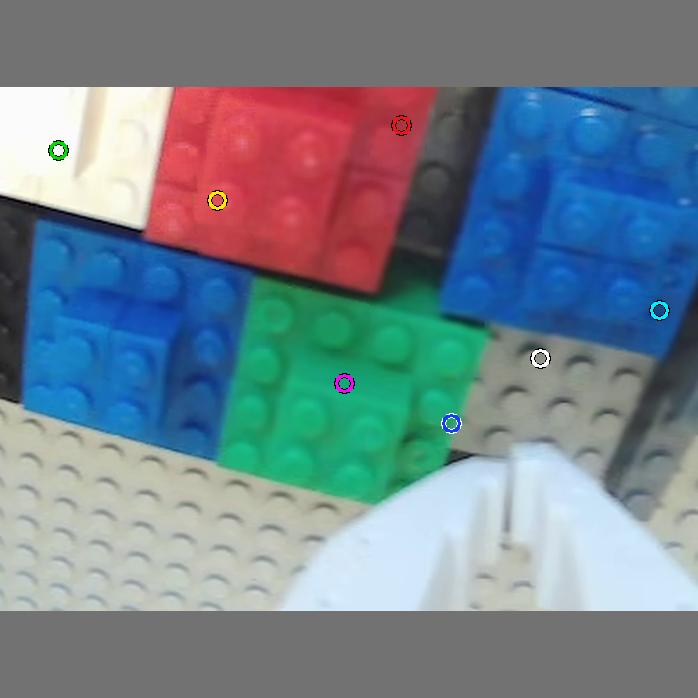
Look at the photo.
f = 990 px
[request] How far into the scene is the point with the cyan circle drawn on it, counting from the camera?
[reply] 123 millimeters
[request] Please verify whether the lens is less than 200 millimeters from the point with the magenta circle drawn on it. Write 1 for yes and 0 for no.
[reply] 1
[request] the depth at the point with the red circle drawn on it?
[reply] 114 millimeters
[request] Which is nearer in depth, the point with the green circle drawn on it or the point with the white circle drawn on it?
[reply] the point with the green circle drawn on it
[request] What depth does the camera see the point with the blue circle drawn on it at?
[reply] 134 millimeters
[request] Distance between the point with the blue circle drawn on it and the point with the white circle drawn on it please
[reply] 26 millimeters
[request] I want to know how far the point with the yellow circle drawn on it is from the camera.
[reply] 109 millimeters
